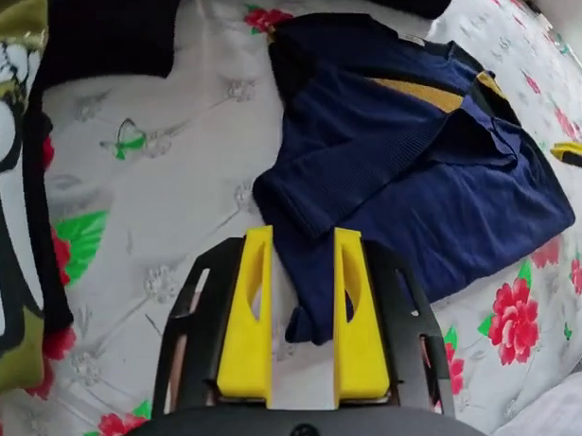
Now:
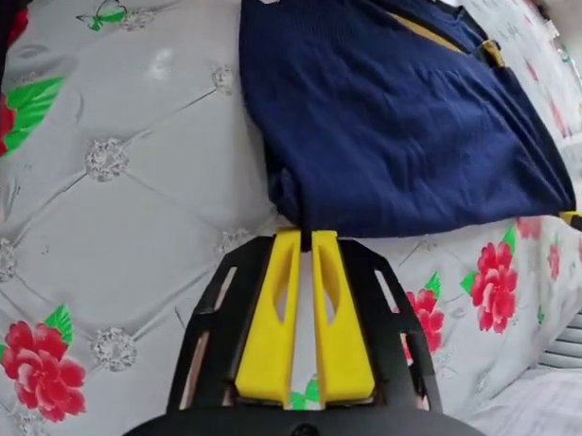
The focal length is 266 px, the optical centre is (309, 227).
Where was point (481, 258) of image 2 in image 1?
[496, 301]
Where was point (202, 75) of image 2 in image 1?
[226, 196]
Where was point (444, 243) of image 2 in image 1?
[458, 298]
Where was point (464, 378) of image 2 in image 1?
[490, 411]
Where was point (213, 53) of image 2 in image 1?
[231, 172]
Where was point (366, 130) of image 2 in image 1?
[375, 217]
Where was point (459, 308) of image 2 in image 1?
[478, 351]
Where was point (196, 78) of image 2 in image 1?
[222, 201]
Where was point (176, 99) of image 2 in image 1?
[209, 224]
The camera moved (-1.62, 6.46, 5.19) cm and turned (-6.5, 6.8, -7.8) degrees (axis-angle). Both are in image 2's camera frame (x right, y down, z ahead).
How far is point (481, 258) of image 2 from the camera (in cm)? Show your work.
Match in image 1: (496, 301)
Lens distortion: too large to triangulate
Depth ≈ 34.1 cm
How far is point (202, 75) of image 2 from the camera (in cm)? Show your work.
Match in image 1: (226, 196)
Lens distortion: too large to triangulate
Depth ≈ 21.9 cm
